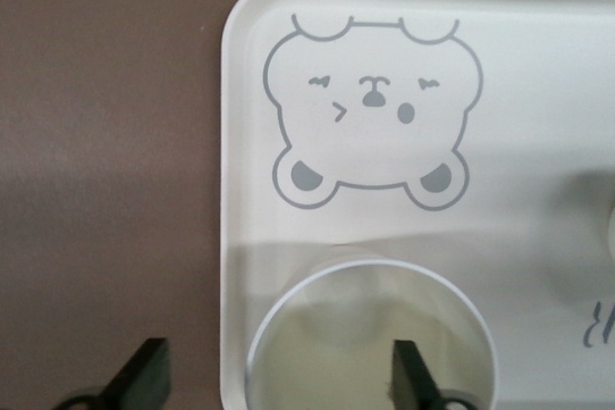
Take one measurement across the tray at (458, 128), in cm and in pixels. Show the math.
Actual size ≈ 18.9 cm
Edge pixels: (222, 213), (609, 215)
Size in pixels = √((609 - 222)² + (215 - 213)²) = 387 px
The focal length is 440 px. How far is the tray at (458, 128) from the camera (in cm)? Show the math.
Depth = focal length · actual size / size in pixels = 440 · 18.9 / 387 = 21.5 cm
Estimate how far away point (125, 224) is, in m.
0.21
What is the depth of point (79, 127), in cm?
20.7
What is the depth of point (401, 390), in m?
0.14
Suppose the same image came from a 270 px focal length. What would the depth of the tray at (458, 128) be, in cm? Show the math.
Depth = focal length · actual size / size in pixels = 270 · 18.9 / 387 = 13.2 cm
